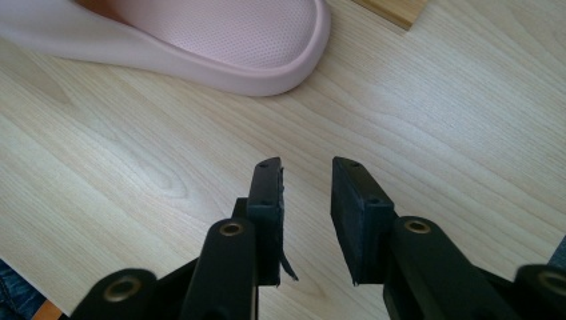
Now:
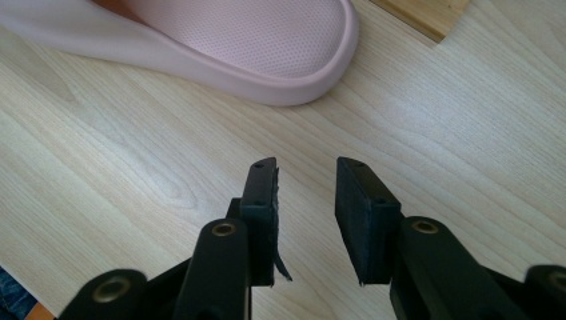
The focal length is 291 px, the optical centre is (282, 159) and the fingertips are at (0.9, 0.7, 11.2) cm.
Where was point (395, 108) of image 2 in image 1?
[370, 93]
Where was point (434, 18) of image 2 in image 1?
[401, 7]
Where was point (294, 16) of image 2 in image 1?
[268, 10]
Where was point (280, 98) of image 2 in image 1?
[260, 88]
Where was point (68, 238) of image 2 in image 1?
[67, 231]
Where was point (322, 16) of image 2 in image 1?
[294, 9]
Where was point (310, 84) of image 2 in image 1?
[287, 73]
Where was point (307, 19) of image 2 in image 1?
[280, 12]
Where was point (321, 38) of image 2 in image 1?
[293, 29]
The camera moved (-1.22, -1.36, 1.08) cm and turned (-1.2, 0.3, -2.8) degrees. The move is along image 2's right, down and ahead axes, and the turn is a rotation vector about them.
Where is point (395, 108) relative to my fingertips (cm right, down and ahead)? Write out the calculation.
Match in image 1: (370, 93)
Lens distortion: small
With the camera's turn undone = (370, 93) rotated by (1.2, -0.3, 2.8) degrees = (372, 91)
Parallax in x = 372 - 395 = -23 px
Pixels from centre = 372 - 282 = 90 px
Depth = (focal length * move right - pixels from centre * move ahead) / parallax = (291 * (-1.22) - 90 * 1.08) / (-23) = (-355.02 - 97.2) / (-23) = -452.22 / (-23) = 19.7 cm
Right of the camera = (x - centre x) * depth / focal length = (395 - 282) * 19.7 / 291 = 7.6 cm
Down from the camera = (y - centre y) * depth / focal length = (108 - 159) * 19.7 / 291 = -3.5 cm
From the fingertips = (right, down, depth) - fingertips = (7.6, -3.5, 19.7) - (0.9, 0.7, 11.2) = (6.7, -4.2, 8.5) cm
If I closed now, would that point be between the fingertips? no
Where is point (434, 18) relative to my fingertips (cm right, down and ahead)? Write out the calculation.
Match in image 1: (401, 7)
Lens distortion: small
With the camera's turn undone = (401, 7) rotated by (1.2, -0.3, 2.8) degrees = (408, 6)
Parallax in x = 408 - 434 = -26 px
Pixels from centre = 408 - 282 = 126 px
Depth = (focal length * move right - pixels from centre * move ahead) / parallax = (291 * (-1.22) - 126 * 1.08) / (-26) = (-355.02 - 136.08) / (-26) = -491.1 / (-26) = 18.9 cm
Right of the camera: about 10.0 cm
Down from the camera: about -9.3 cm
From the fingertips = (right, down, depth) - fingertips = (10.0, -9.3, 18.9) - (0.9, 0.7, 11.2) = (9.1, -10.0, 7.7) cm
If I closed now, would that point be between the fingertips? no
